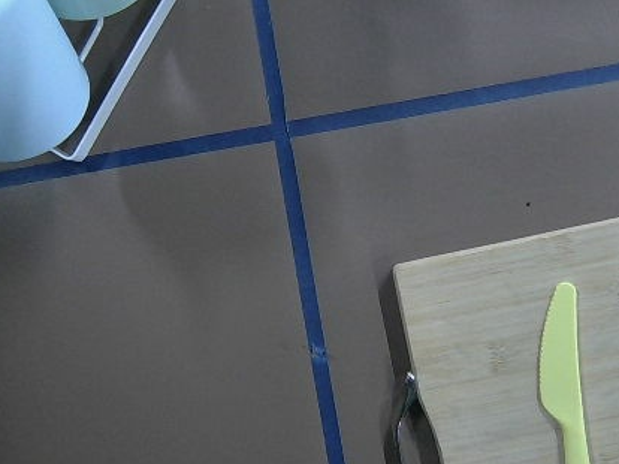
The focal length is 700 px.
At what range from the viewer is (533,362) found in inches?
15.43

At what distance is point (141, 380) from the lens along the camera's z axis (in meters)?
0.420

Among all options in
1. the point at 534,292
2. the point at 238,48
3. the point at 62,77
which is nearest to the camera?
the point at 62,77

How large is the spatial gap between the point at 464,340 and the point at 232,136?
18.1cm

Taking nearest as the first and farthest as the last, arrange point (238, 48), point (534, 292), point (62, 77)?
1. point (62, 77)
2. point (534, 292)
3. point (238, 48)

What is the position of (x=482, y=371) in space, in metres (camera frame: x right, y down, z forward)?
(0.100, 0.081, 0.395)

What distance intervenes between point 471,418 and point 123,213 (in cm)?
23.9

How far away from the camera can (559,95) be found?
401 mm

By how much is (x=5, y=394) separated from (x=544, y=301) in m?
0.326

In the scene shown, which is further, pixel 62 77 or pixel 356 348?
pixel 356 348

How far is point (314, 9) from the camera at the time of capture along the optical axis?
415 millimetres

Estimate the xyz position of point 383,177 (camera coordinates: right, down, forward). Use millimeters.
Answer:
(44, -32, 410)

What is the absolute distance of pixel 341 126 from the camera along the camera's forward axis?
41.3 cm

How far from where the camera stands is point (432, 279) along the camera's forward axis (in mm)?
399

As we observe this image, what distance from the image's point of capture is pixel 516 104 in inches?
15.88

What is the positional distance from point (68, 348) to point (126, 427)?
5.9 cm

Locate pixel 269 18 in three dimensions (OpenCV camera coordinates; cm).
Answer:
(-2.3, -12.5, 41.8)

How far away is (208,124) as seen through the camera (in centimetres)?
42.0

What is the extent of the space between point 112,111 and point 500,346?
0.875ft

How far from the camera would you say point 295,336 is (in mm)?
412

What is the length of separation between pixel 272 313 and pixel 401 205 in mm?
99

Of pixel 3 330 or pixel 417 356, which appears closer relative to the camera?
pixel 417 356
